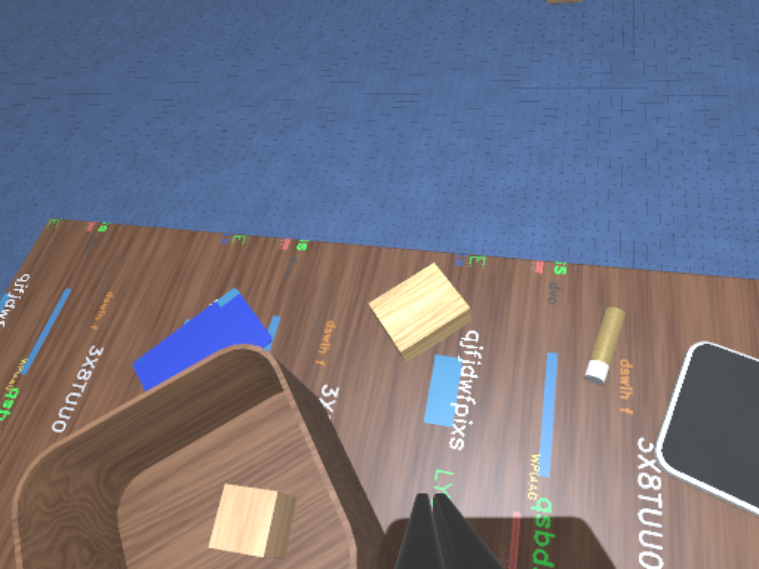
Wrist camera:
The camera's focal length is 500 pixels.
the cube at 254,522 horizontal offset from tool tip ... left 2.9 inches
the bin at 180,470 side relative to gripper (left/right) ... left
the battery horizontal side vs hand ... right
